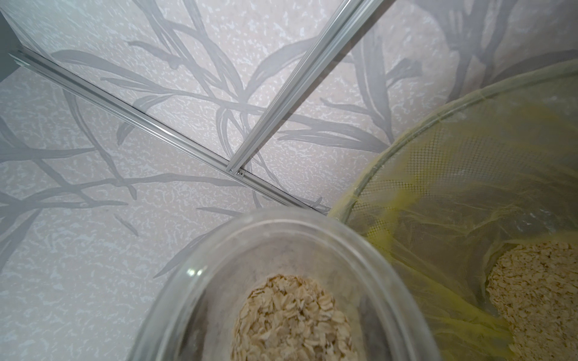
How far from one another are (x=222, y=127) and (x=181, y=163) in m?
0.189

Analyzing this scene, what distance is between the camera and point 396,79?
31.3cm

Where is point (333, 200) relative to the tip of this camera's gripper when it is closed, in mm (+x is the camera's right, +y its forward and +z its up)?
(170, 581, -8)

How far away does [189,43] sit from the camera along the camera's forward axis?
362 millimetres

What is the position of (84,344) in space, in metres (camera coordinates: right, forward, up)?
(-0.413, 0.422, -0.316)

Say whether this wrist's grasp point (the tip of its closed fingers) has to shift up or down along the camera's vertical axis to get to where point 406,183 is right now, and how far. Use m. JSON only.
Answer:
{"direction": "up", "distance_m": 0.049}

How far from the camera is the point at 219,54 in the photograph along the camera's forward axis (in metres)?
0.363

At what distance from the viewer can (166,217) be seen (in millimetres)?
556

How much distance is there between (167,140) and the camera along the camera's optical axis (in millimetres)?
598

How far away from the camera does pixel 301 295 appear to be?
90mm

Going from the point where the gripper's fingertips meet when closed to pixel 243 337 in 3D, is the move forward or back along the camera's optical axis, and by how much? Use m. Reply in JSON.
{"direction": "back", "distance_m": 0.020}

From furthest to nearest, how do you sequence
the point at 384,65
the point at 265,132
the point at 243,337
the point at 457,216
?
the point at 265,132 > the point at 384,65 > the point at 457,216 > the point at 243,337

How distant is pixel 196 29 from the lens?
1.109 feet

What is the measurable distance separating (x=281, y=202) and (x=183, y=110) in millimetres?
403

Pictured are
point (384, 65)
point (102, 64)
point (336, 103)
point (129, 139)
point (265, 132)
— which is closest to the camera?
point (384, 65)

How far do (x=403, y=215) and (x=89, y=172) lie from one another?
2.223ft

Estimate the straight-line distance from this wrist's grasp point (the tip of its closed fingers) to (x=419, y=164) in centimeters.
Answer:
21.2

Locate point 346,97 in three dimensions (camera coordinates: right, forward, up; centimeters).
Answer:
(11.4, 36.1, 14.1)

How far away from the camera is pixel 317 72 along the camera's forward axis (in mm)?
294

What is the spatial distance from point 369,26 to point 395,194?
0.209 meters

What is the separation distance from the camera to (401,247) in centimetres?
26.0

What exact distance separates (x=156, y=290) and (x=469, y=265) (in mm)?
636

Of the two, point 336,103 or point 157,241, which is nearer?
point 336,103

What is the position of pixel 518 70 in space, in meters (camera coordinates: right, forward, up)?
(0.304, 0.261, 0.134)

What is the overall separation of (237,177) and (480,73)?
58.0 cm

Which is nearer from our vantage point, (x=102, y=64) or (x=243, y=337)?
(x=243, y=337)

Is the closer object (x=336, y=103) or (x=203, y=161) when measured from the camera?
(x=336, y=103)
